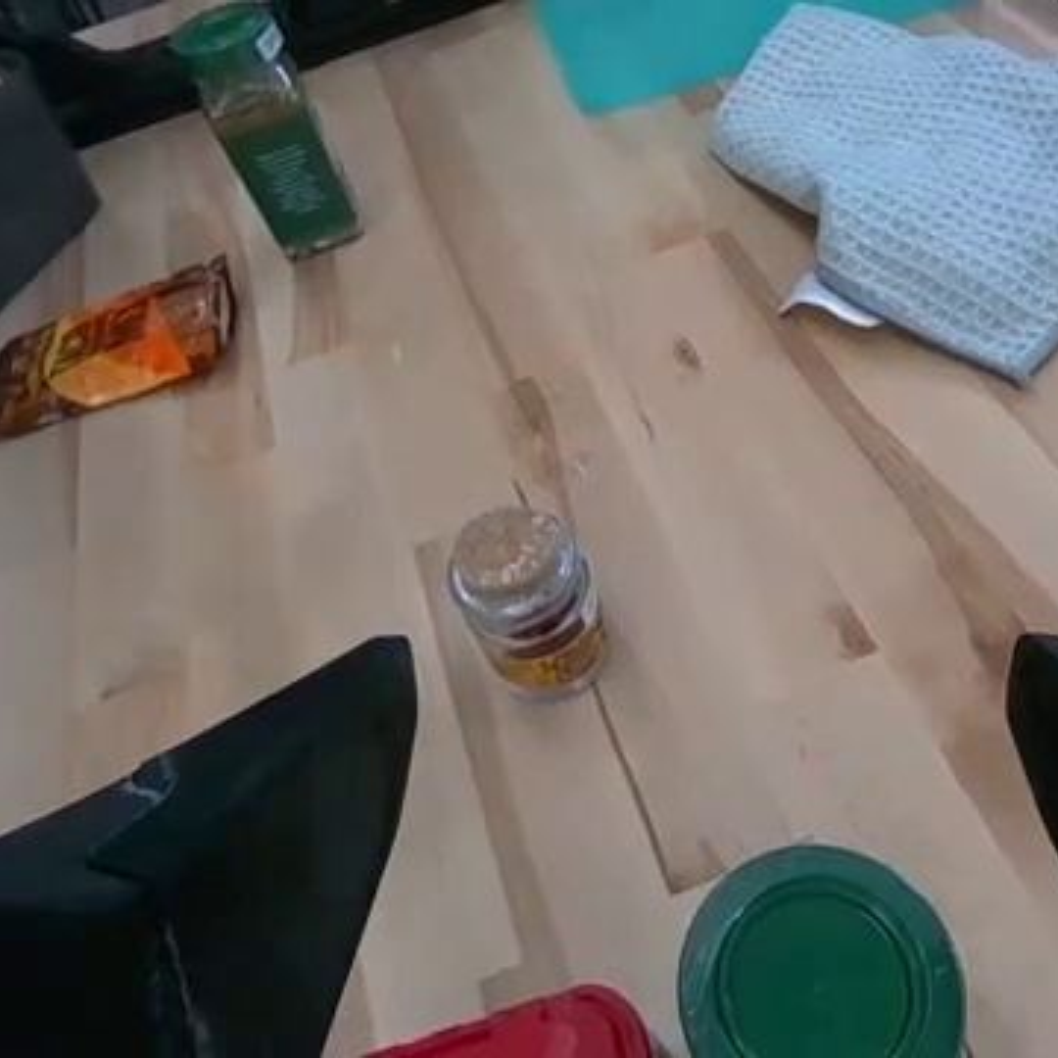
Prompt: To grasp the tiny grey-lidded jar at pixel <521, 589>, what opening width is needed? Tell me briefly.
Response: Around 3.9cm across.

Prompt: Compute the norm of the vector from the cloth at pixel <985, 174> to the green cap at pixel <821, 974>. Tell me briefly.
Response: About 34.0cm, straight-line.

Prompt: Which of these is closer to the viewer: the green-capped jar at pixel <301, 177> or the cloth at pixel <985, 174>? Tell me briefly.
Response: The cloth, by the look of it.

Prompt: Which one's nearer, the tiny grey-lidded jar at pixel <521, 589> or the green cap at pixel <821, 974>? Answer in a sentence.
Response: That would be the green cap.

